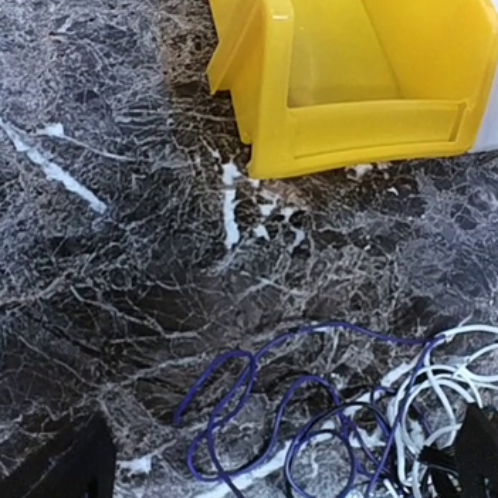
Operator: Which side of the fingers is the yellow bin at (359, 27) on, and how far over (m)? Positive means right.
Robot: 0.045
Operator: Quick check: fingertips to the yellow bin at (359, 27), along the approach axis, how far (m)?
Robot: 0.224
